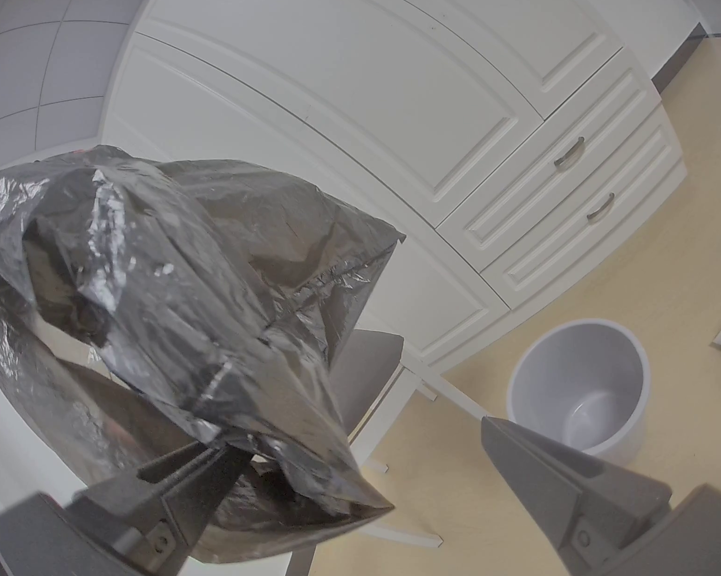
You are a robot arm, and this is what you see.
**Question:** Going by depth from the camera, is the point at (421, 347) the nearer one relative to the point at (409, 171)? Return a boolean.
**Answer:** False

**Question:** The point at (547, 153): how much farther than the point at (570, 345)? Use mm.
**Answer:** 114 mm

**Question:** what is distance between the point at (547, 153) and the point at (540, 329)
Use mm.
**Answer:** 501 mm

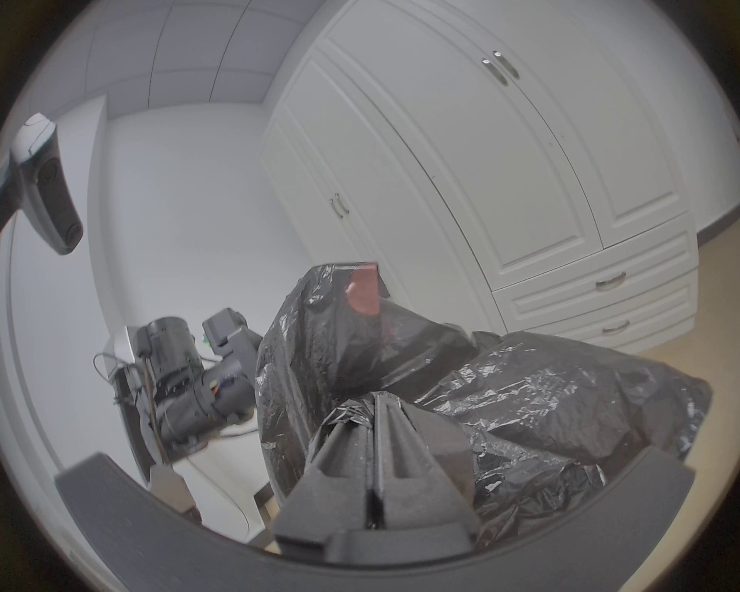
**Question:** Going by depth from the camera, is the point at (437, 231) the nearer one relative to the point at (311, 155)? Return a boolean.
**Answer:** True

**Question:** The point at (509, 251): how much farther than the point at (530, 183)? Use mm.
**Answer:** 124 mm

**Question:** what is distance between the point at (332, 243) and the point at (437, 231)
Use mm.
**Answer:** 540 mm

